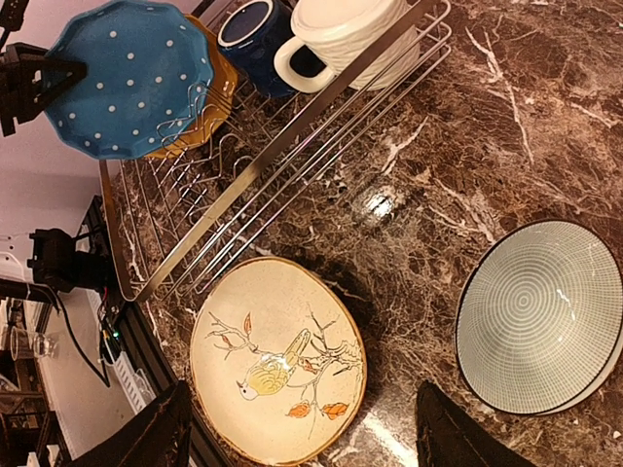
Operator: State whether the cream ribbed mug at x=338, y=29 appears left or right of the gripper.
Robot: right
Operator: Are my finger tips less than 80 cm off from the blue plate at x=143, y=53?
Robot: Yes
Operator: In the gripper frame, where vertically is the cream ribbed mug at x=338, y=29 compared with the gripper's line of pointing, in cm? Positive means down.
Robot: -13.2
Operator: Need depth of the cream ribbed mug at x=338, y=29 from the camera. (Unit: cm)
Robot: 21.8
